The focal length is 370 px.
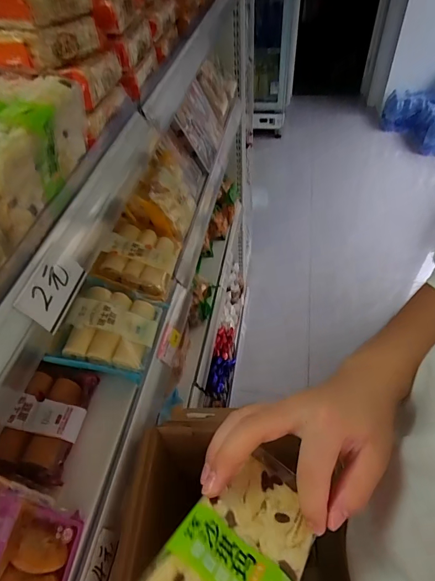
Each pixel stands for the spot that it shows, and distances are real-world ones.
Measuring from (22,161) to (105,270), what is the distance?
36.4 centimetres

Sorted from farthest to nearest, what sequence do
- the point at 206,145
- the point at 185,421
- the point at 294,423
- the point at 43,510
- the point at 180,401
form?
1. the point at 206,145
2. the point at 180,401
3. the point at 185,421
4. the point at 43,510
5. the point at 294,423

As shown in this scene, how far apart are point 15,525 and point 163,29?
641 millimetres

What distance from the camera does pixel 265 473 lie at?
0.26 meters

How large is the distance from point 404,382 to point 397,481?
79 millimetres

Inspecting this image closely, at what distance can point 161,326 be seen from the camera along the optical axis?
0.59 metres

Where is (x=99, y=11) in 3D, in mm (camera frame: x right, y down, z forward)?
(-122, -286, 408)

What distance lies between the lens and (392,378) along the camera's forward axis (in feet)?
0.97

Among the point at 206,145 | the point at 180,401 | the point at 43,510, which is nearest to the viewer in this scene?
the point at 43,510

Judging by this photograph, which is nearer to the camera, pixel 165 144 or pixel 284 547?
pixel 284 547

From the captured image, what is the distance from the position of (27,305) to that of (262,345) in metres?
2.08

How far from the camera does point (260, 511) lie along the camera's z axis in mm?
240

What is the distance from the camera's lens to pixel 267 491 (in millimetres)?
254

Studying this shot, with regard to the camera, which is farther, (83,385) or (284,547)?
(83,385)

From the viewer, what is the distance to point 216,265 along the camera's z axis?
4.250ft

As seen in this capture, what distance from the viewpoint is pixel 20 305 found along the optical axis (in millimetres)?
268

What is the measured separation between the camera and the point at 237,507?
0.776 ft

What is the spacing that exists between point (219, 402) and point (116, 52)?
3.734 feet

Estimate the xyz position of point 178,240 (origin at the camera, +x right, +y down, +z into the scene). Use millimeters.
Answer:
(-75, -92, 717)

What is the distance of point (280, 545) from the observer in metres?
0.23

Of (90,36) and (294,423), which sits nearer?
(294,423)

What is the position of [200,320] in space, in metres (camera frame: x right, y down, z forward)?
(-0.049, 0.089, 1.050)

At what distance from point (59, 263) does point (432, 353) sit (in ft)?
1.03
